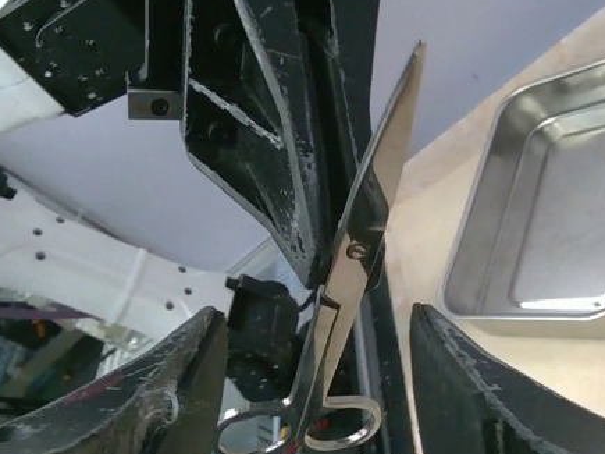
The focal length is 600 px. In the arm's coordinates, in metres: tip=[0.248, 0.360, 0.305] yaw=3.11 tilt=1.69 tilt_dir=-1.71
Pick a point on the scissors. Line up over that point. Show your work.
Scissors: pixel (372, 174)
Where the gripper would land: (321, 319)
Offset right in the picture ≈ 0.033 m
Offset up in the picture ≈ 0.011 m
Picture right, in the arm's axes = (cos(yaw), sin(yaw)) = (cos(3.11), sin(3.11)) = (-1.000, 0.032)
Picture up, in the arm's axes = (-sin(yaw), cos(yaw)) = (-0.032, -1.000)
Move = offset right · picture right + offset up · picture up = 0.033 · (-1.000, 0.032) + 0.011 · (-0.032, -1.000) = (-0.033, -0.010) m
Target = tip + move = (0.248, 0.360) + (-0.033, -0.010) = (0.215, 0.350) m
Length of the move = √((-0.033)² + (-0.010)²) = 0.034 m
Already lined up (within 0.02 m)? 0.034 ≥ 0.02, so no
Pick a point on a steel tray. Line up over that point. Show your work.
Steel tray: pixel (561, 236)
Where the gripper would land: (321, 319)
Offset right in the picture ≈ 0.005 m
Offset up in the picture ≈ 0.267 m
Picture right, in the arm's axes = (cos(yaw), sin(yaw)) = (cos(3.11), sin(3.11)) = (-1.000, 0.032)
Picture up, in the arm's axes = (-sin(yaw), cos(yaw)) = (-0.032, -1.000)
Move = offset right · picture right + offset up · picture up = 0.005 · (-1.000, 0.032) + 0.267 · (-0.032, -1.000) = (-0.014, -0.267) m
Target = tip + move = (0.248, 0.360) + (-0.014, -0.267) = (0.234, 0.093) m
Length of the move = √((-0.014)² + (-0.267)²) = 0.267 m
Already lined up (within 0.02 m)? 0.267 ≥ 0.02, so no
